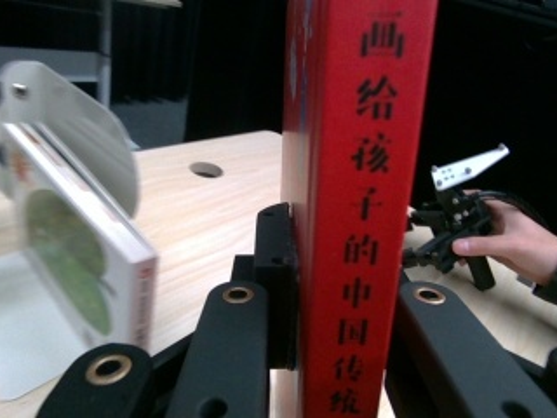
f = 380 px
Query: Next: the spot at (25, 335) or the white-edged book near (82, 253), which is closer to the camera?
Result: The white-edged book near (82, 253) is in front.
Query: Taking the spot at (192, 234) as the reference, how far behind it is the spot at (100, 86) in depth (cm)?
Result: 159.4 cm, approximately.
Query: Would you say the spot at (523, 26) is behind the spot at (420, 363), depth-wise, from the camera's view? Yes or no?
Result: yes
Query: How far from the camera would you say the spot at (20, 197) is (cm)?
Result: Looks like 29.1 cm.
